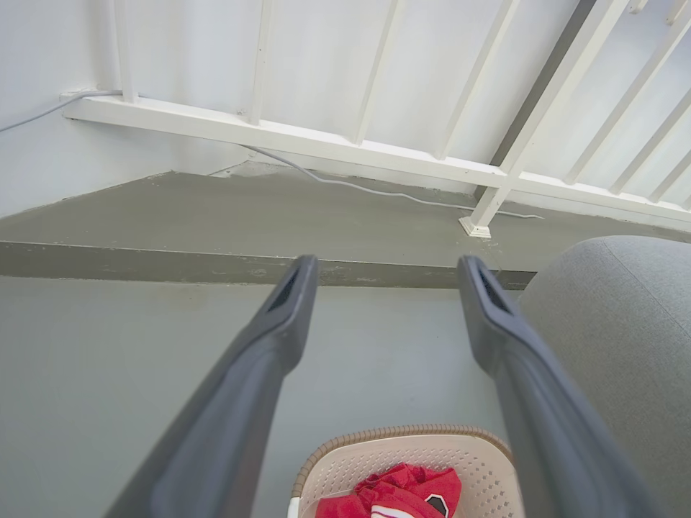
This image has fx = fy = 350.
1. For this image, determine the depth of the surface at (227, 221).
The camera is 0.674 m from the surface at (227, 221).
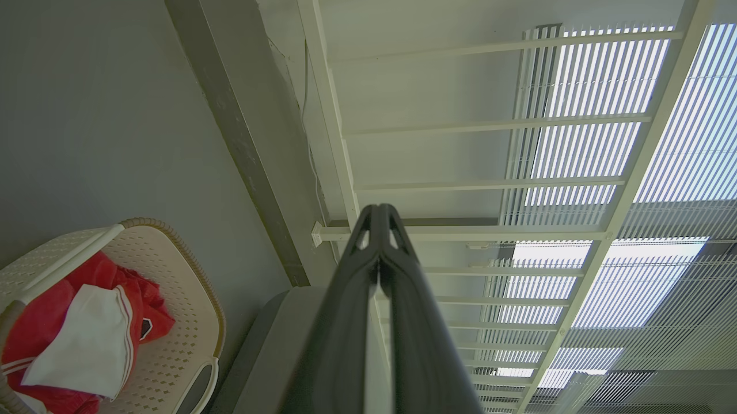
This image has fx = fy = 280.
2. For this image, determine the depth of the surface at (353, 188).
The camera is 0.875 m from the surface at (353, 188).
